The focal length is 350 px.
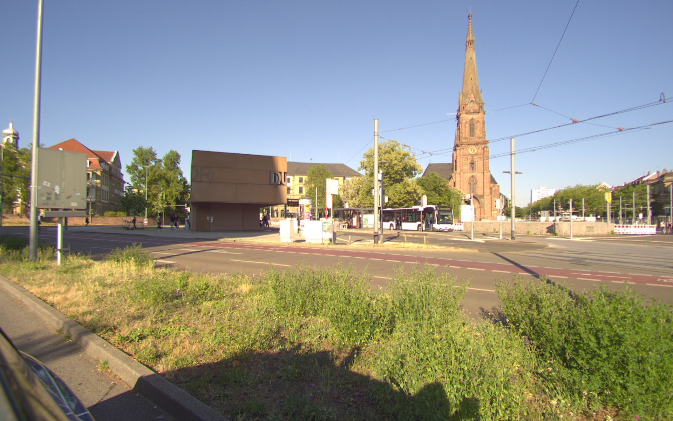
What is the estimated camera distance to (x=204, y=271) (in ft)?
33.9

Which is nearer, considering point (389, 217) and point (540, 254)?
point (540, 254)

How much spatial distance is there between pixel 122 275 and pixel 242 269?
307 cm

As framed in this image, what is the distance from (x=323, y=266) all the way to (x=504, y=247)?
13.8 m

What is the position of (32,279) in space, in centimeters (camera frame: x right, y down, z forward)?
(-649, 148, 760)

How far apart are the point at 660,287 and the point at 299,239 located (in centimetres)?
2100

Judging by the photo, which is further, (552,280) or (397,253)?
(397,253)

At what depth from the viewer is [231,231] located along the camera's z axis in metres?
37.1

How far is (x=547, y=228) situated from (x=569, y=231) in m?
1.87

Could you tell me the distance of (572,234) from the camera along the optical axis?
34848 millimetres

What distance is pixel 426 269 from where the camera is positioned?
1045cm

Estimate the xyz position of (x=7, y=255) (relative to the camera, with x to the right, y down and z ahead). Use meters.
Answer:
(-10.48, 1.46, 11.32)

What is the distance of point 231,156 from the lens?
3386 cm

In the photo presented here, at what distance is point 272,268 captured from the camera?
10.6 meters

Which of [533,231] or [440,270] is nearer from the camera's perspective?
[440,270]

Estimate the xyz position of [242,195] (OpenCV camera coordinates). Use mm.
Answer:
(-8695, -1351, 34157)

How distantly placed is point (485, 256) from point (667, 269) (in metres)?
5.47

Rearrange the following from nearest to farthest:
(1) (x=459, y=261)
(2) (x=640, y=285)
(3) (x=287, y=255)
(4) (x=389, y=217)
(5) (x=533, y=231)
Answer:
(2) (x=640, y=285) < (1) (x=459, y=261) < (3) (x=287, y=255) < (5) (x=533, y=231) < (4) (x=389, y=217)

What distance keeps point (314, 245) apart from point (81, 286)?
11795 mm

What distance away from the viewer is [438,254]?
1503cm

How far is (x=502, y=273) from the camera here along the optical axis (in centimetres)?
987

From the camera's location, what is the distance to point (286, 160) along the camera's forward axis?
3596cm

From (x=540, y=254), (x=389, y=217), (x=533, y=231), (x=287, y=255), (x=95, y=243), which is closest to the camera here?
(x=287, y=255)
